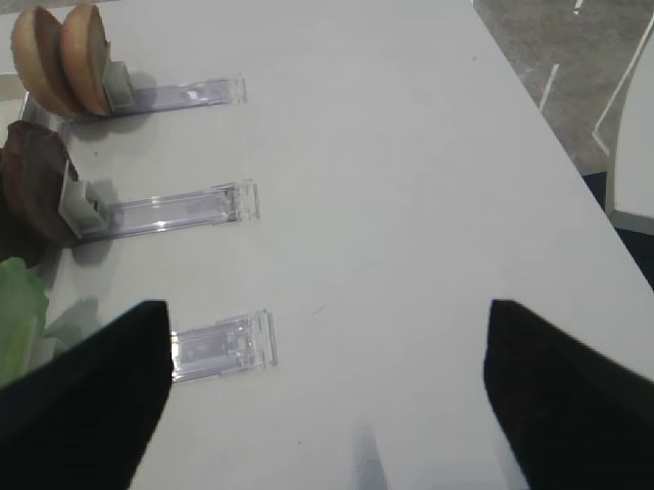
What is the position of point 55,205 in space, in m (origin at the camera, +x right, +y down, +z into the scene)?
(-0.181, -0.016, 0.331)

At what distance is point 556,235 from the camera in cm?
38.1

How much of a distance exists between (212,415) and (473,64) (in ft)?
1.33

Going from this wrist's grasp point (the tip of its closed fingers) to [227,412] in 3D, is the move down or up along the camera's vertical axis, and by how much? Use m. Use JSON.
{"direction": "down", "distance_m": 0.085}

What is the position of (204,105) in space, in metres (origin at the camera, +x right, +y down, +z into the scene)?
(-0.116, -0.116, 0.466)

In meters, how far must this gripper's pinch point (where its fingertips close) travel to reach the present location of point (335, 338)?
0.21

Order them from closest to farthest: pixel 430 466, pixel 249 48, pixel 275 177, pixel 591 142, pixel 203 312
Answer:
pixel 430 466, pixel 203 312, pixel 275 177, pixel 249 48, pixel 591 142

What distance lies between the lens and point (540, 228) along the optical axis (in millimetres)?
385

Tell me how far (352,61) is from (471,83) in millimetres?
120

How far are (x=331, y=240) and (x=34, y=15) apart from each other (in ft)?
0.90

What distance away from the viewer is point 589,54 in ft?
5.56

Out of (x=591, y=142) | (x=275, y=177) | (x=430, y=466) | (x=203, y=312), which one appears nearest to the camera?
(x=430, y=466)

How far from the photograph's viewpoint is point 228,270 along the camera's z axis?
0.36 metres

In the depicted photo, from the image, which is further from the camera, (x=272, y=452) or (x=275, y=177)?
(x=275, y=177)

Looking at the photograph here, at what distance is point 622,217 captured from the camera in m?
0.44

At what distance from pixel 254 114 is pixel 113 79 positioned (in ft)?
0.40

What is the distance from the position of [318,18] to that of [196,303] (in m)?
0.36

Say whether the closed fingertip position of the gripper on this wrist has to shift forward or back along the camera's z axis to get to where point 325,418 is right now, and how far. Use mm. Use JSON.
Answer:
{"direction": "forward", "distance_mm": 177}

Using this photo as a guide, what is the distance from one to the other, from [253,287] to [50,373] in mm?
268

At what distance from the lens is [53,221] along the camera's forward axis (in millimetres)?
329

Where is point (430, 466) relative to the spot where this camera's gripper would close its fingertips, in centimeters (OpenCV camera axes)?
(5.8, 11.0, 16.5)

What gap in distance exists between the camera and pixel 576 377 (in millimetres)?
85

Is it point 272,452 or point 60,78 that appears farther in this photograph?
point 60,78

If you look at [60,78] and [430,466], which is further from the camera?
[60,78]

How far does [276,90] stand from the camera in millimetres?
478

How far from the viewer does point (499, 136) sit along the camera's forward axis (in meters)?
0.44

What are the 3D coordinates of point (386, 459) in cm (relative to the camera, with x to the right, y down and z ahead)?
(3.3, 13.2, 28.8)
